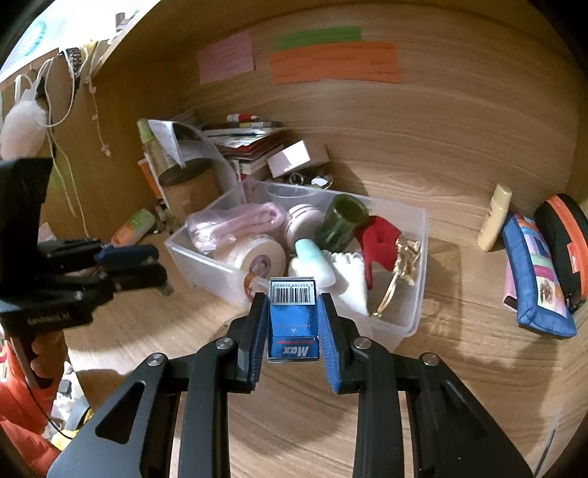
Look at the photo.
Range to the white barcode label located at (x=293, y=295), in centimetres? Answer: 12.3 cm
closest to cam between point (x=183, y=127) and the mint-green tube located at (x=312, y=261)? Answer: the mint-green tube located at (x=312, y=261)
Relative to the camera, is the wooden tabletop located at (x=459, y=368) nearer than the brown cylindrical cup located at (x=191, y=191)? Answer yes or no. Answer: yes
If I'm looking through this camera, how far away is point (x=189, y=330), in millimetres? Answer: 227 mm
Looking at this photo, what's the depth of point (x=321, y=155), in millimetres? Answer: 333 mm
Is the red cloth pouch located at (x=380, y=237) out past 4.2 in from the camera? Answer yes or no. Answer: yes
